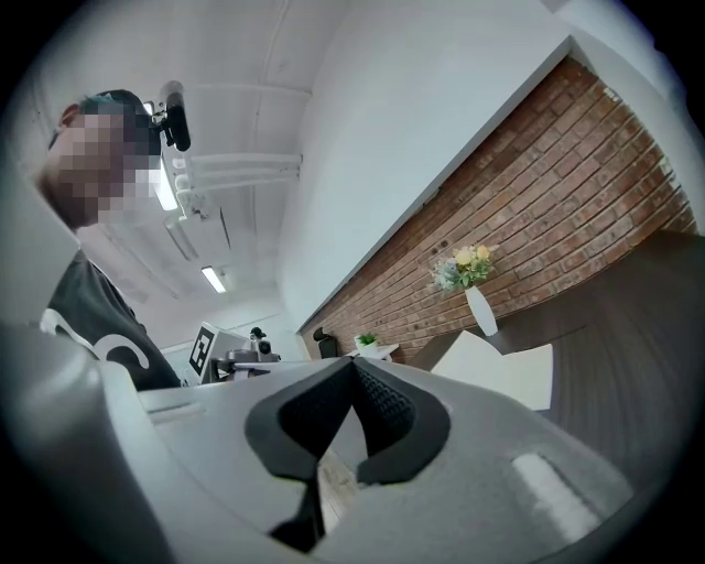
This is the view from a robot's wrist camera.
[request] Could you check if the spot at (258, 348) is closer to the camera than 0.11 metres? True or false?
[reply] False.
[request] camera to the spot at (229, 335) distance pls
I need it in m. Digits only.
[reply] 0.167
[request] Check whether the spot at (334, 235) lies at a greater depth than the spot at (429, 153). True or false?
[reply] True.
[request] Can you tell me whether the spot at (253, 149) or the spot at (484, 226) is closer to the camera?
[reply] spot at (484, 226)
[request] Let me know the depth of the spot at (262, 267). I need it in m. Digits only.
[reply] 3.670
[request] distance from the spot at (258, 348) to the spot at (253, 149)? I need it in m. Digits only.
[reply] 2.197
